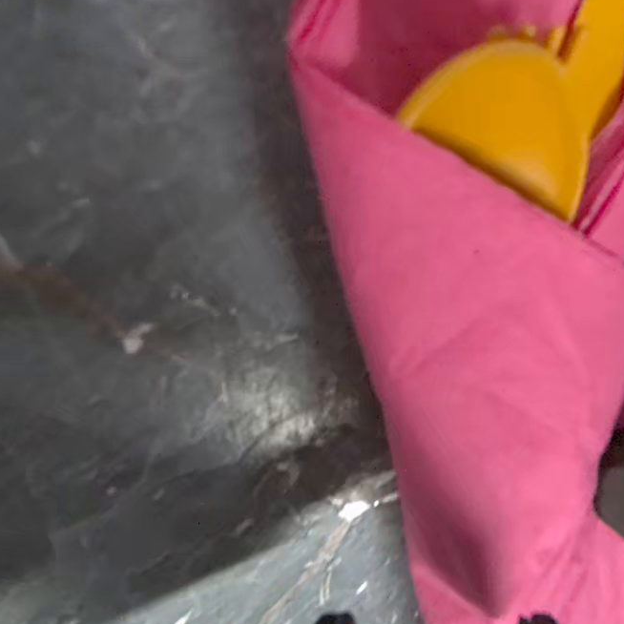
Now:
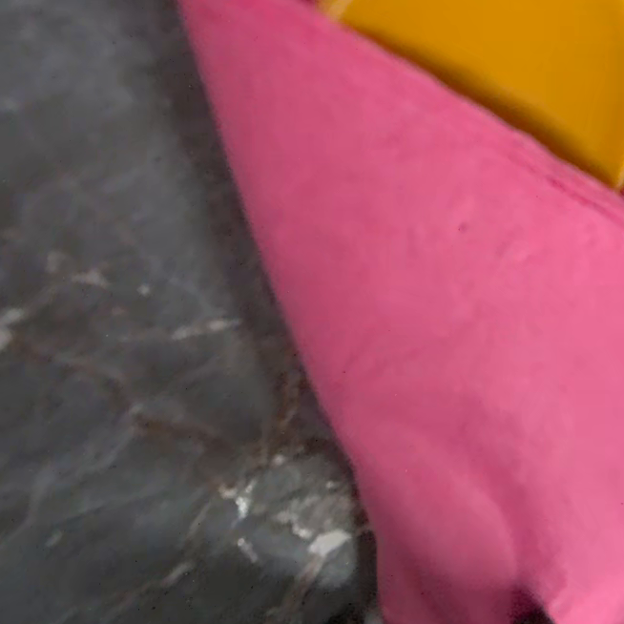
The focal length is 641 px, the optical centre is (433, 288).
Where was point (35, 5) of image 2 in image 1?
[176, 120]
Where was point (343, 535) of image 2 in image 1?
[365, 505]
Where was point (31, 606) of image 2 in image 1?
[139, 545]
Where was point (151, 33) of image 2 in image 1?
[247, 136]
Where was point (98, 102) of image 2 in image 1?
[211, 182]
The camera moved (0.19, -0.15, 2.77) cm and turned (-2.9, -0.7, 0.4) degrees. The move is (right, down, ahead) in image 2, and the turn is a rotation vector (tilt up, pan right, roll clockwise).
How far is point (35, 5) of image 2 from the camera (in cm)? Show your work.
In image 1: (176, 120)
Lens distortion: small, but non-square pixels can throw off triangulation
Depth ≈ 5.6 cm
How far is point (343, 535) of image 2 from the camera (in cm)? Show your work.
In image 1: (365, 505)
Lens distortion: small, but non-square pixels can throw off triangulation
Depth ≈ 9.0 cm
